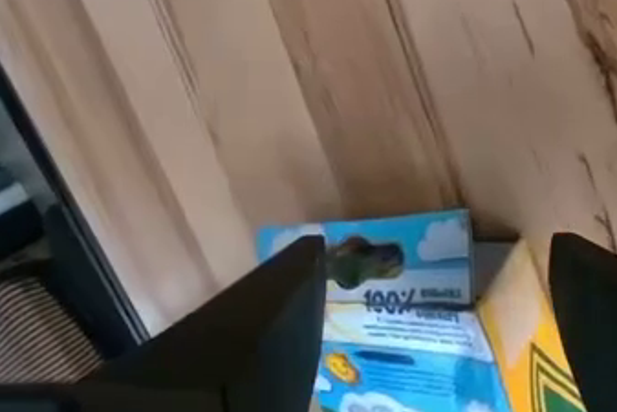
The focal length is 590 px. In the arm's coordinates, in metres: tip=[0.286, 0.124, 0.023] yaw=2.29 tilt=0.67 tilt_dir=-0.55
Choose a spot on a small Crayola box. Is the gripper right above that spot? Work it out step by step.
Small Crayola box: at (400, 257)
Spot straight below the gripper: (517, 185)
Offset right in the picture ~ -0.014 m
Offset up in the picture ~ -0.012 m
Picture right, in the arm's axes = (cos(yaw), sin(yaw)) = (cos(2.29), sin(2.29)) = (-0.659, 0.752)
Picture up, in the arm's axes = (-sin(yaw), cos(yaw)) = (-0.752, -0.659)
Move = offset right * picture right + offset up * picture up = -0.014 * (-0.659, 0.752) + (-0.012) * (-0.752, -0.659) = (0.018, -0.003) m
Goal = tip + move = (0.286, 0.124) + (0.018, -0.003) = (0.304, 0.121) m
Length of the move = sqrt(0.018**2 + (-0.003)**2) = 0.018 m
Lined up (within 0.02 m)? 0.018 < 0.02, so yes
